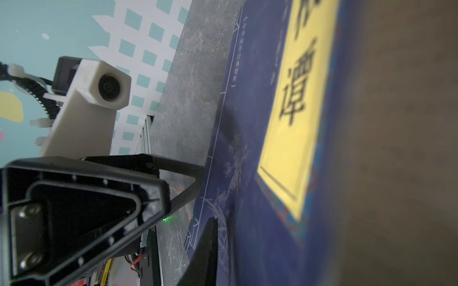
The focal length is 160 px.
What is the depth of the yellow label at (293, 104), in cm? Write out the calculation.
Actual size ≈ 1.7 cm
Opposite edges: (274, 101), (321, 110)
Size in pixels = sqrt((321 - 274)^2 + (110 - 101)^2) = 48 px
Depth = focal length * actual size / size in pixels = 160 * 1.7 / 48 = 5.7 cm
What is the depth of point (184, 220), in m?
0.194
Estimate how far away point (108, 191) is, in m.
0.078
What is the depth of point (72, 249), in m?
0.086
